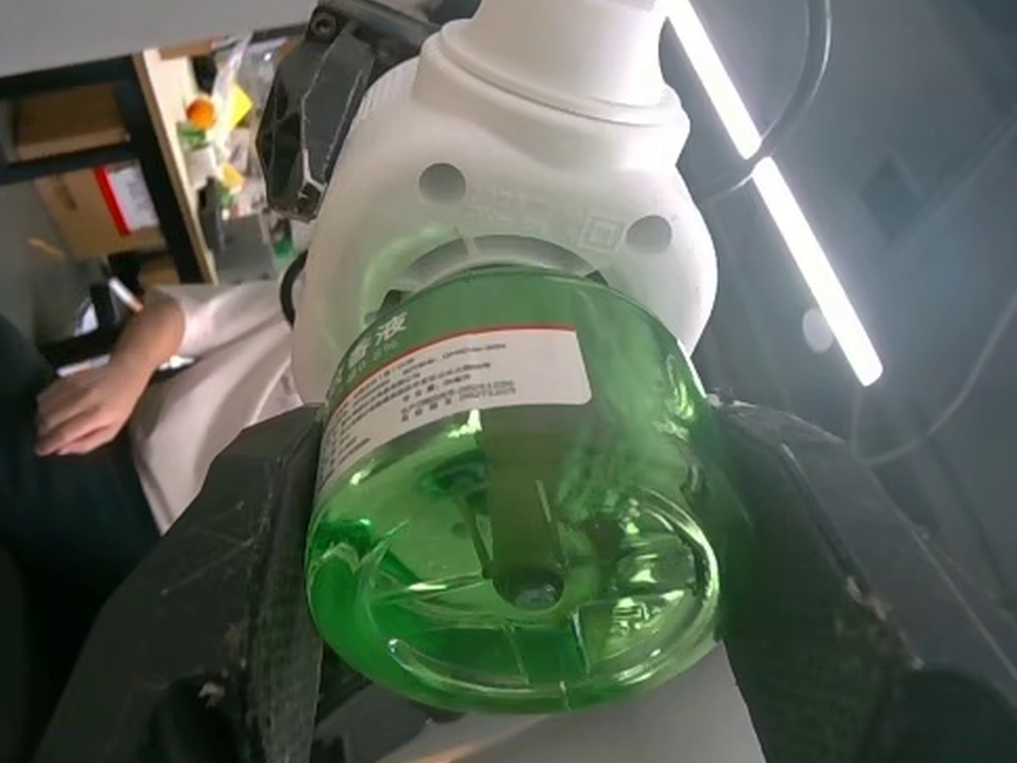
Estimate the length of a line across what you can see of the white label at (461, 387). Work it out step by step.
Physical size ≈ 2.7 cm
Endpoints: (326, 432), (579, 350)
Apparent size = √((579 - 326)² + (432 - 350)²) = 266 px
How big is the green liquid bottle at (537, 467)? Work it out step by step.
Physical size ≈ 4.8 cm
Endpoints: (504, 709), (564, 275)
Apparent size = √((564 - 504)² + (709 - 275)²) = 438 px
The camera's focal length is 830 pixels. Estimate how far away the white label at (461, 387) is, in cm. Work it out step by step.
Distance = focal length · physical size / apparent size = 830 · 2.7 / 266 = 8.4 cm
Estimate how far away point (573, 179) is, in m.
0.10
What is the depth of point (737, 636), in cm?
8.2
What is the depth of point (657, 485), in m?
0.07
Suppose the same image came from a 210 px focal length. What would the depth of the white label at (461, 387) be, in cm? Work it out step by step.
Distance = focal length · physical size / apparent size = 210 · 2.7 / 266 = 2.1 cm
